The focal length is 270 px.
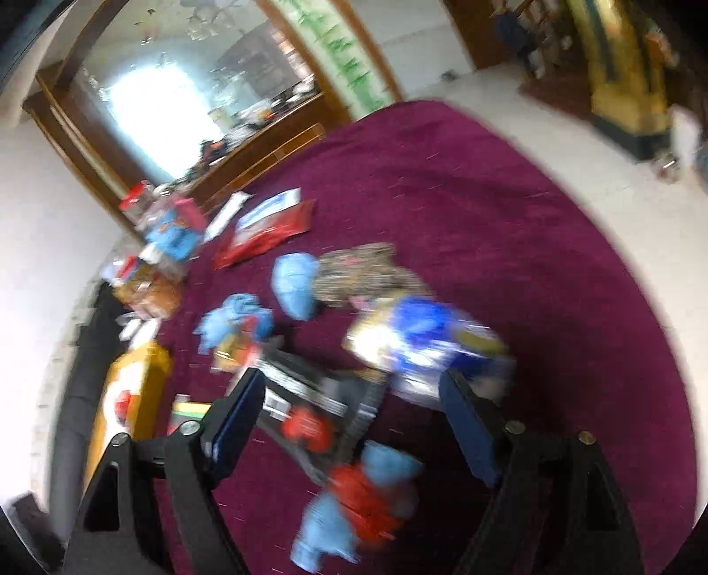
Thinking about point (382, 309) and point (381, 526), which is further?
point (382, 309)

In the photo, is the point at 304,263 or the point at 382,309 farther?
the point at 304,263

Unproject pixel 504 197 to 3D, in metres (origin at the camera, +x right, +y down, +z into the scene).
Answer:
(0.128, -0.084, 0.193)

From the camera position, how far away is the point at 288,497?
142 mm

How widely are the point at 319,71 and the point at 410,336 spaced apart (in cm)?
116.9

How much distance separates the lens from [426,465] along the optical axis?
120mm

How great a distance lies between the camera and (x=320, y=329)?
22.1cm

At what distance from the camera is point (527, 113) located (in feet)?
5.068

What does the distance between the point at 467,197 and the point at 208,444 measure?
25.4cm

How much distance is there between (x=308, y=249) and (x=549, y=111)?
100.15 inches

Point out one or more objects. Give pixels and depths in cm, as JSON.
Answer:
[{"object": "round table", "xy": [531, 247], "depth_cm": 15.8}, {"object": "blue packet", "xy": [424, 345], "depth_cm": 13.2}, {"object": "black pack", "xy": [309, 389], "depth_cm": 14.8}]

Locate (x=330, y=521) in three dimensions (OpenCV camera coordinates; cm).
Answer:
(-1.0, 10.5, 9.5)

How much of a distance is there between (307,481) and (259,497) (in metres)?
0.047

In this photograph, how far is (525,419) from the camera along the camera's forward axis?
10.8 cm

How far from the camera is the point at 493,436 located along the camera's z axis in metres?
0.065

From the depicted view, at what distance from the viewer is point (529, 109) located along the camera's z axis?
156.3 centimetres

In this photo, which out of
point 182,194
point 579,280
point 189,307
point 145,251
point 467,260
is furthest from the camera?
point 182,194

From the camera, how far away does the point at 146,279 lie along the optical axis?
0.382 m
